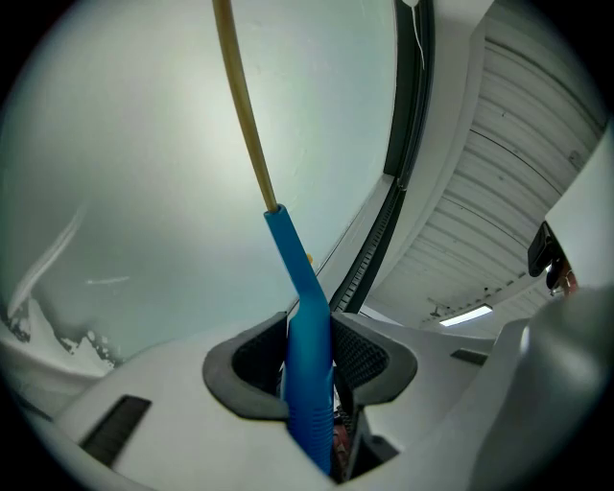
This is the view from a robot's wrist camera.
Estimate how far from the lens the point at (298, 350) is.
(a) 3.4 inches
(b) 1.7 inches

a

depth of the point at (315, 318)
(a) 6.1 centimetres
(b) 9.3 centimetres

b

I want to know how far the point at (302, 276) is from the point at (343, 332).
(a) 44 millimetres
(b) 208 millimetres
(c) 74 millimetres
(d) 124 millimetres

a

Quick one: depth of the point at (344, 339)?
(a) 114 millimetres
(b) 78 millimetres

b

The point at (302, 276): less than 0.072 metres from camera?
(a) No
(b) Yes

a

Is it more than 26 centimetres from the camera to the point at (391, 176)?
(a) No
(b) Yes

b

